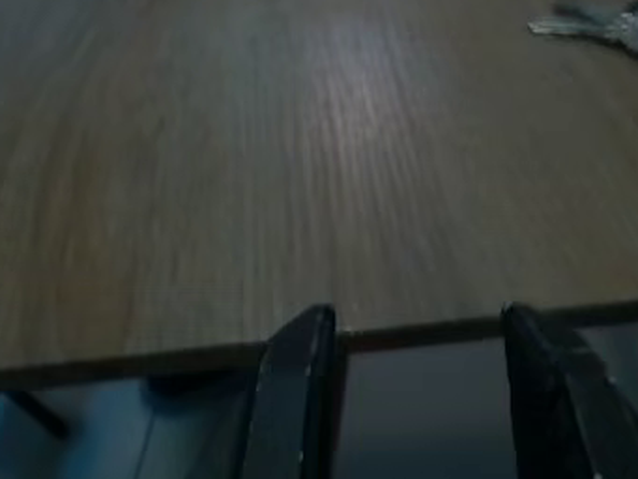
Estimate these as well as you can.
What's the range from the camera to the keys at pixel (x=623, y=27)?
Close to 26.4 cm.
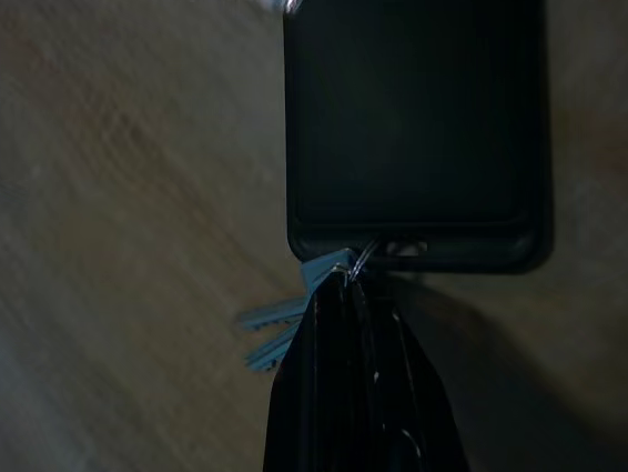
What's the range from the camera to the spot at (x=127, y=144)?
Close to 15.7 cm.
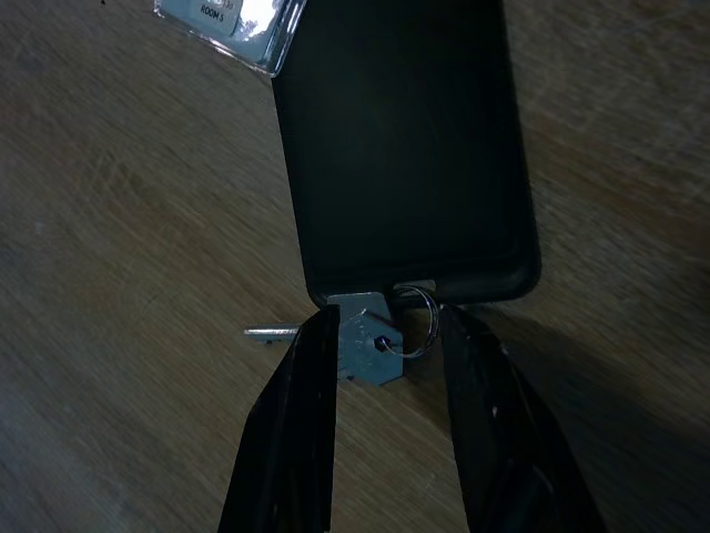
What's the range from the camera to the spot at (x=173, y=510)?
Close to 18.5 cm.
